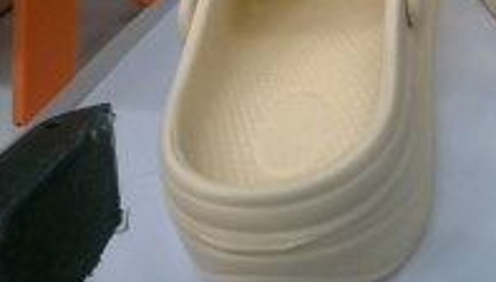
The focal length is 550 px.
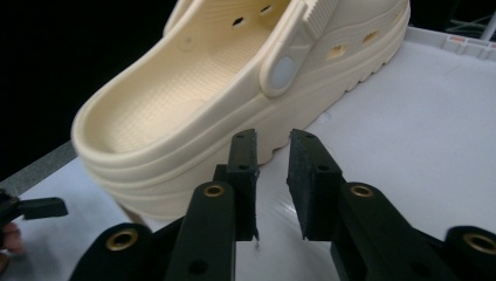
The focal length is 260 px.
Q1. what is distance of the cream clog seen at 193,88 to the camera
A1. Roughly 7.1 in

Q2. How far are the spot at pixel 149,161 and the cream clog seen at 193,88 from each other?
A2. Roughly 3.4 in

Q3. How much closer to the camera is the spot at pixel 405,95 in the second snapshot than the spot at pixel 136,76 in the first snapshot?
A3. 4.5 in

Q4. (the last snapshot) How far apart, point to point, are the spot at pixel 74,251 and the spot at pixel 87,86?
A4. Roughly 41.7 in

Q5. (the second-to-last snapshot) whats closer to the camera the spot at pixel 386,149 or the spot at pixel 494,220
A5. The spot at pixel 386,149

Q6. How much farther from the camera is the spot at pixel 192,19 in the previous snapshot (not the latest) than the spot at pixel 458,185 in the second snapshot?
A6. 2.5 in

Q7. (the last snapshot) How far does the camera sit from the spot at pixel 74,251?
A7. Roughly 12.1 in

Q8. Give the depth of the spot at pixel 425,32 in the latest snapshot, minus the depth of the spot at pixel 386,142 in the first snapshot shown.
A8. 2.8 in

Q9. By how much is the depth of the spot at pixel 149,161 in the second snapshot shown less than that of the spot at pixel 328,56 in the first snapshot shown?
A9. 4.0 in

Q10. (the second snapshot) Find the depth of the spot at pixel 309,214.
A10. Roughly 3.0 in

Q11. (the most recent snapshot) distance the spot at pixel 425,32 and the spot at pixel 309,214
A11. Roughly 8.7 in

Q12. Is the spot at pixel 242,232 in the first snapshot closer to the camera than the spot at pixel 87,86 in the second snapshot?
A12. Yes

